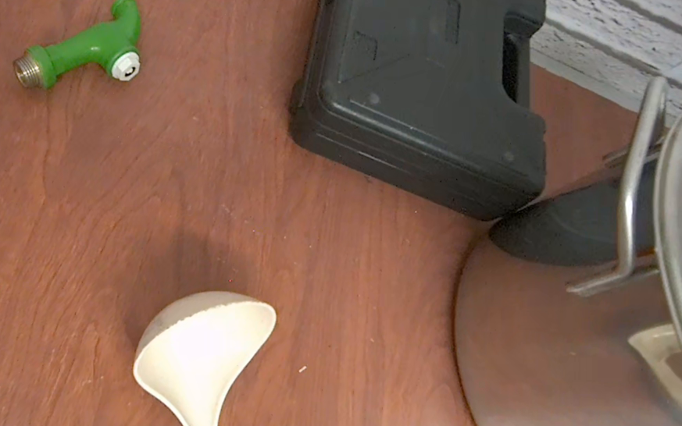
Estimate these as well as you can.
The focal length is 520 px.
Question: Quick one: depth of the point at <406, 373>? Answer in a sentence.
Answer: The point at <406, 373> is at a depth of 15.7 inches.

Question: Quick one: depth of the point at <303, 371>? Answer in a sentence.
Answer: The point at <303, 371> is at a depth of 14.3 inches.

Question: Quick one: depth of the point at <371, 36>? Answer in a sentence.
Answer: The point at <371, 36> is at a depth of 15.9 inches.

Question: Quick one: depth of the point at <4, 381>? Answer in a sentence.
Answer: The point at <4, 381> is at a depth of 10.6 inches.

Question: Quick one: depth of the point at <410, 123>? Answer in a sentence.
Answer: The point at <410, 123> is at a depth of 15.5 inches.

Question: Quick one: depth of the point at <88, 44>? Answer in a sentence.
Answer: The point at <88, 44> is at a depth of 13.3 inches.

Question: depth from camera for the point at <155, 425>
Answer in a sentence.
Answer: The point at <155, 425> sits 12.0 inches from the camera.

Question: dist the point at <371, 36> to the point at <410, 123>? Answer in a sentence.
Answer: The distance separating the point at <371, 36> and the point at <410, 123> is roughly 2.7 inches.

